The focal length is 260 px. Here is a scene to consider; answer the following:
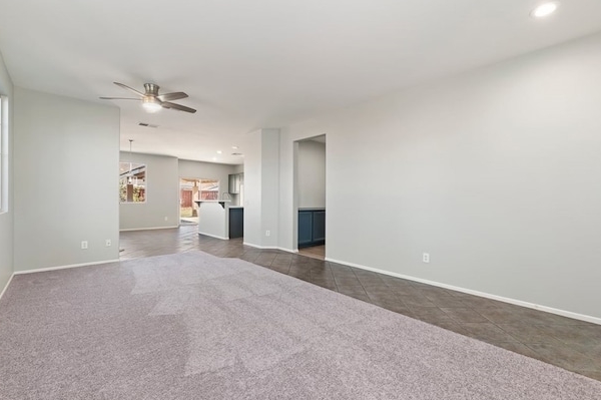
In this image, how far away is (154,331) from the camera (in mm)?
2121

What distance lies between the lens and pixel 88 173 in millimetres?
4221

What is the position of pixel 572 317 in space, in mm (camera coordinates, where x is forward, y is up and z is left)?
(2574, -1136, -2630)

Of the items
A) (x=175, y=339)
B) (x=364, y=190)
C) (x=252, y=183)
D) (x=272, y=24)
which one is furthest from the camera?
(x=252, y=183)

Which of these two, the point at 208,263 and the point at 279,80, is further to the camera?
the point at 208,263

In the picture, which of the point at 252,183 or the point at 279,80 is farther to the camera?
the point at 252,183

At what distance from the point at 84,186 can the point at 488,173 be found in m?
5.80

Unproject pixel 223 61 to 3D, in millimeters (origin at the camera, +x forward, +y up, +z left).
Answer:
(3014, 1590, 886)

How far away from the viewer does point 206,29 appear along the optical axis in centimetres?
244

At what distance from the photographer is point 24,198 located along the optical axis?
372cm

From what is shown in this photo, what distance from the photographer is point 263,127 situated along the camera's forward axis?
5871mm

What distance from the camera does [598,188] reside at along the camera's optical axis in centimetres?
249

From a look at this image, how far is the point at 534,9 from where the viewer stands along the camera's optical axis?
7.31ft

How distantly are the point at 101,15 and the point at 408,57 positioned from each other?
3.00 metres

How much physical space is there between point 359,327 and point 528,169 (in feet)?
8.04

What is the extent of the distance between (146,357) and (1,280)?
8.32ft

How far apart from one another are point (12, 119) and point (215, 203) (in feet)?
14.9

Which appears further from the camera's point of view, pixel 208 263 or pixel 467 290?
pixel 208 263

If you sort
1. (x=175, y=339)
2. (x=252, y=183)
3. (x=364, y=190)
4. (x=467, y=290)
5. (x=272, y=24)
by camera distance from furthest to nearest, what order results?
(x=252, y=183), (x=364, y=190), (x=467, y=290), (x=272, y=24), (x=175, y=339)

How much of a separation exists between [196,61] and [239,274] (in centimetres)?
281

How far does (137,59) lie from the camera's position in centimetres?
293

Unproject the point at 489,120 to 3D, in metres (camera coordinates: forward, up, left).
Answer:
(3.07, 0.91, -2.17)

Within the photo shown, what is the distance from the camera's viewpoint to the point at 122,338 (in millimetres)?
2002
